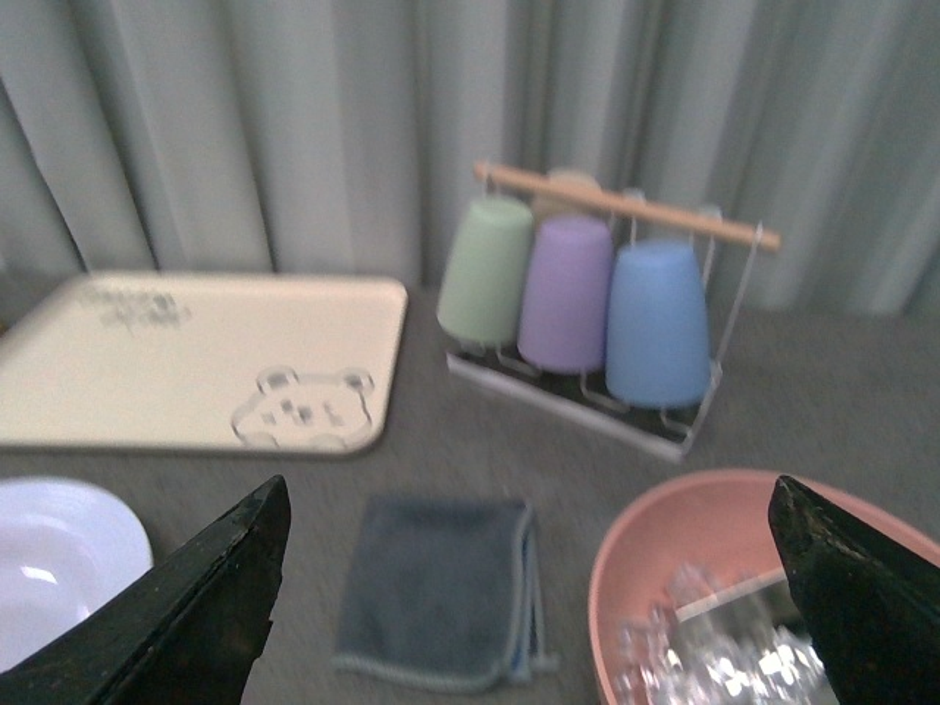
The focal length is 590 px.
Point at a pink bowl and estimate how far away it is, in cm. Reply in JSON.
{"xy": [702, 517], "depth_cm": 33.6}
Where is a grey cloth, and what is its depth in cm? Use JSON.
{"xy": [442, 601], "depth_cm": 36.2}
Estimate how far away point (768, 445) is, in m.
0.490
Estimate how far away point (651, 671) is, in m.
0.298
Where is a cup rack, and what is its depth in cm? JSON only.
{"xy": [576, 397], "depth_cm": 52.0}
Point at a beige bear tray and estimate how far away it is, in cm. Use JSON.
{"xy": [128, 360], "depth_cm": 56.7}
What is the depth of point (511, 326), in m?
0.501
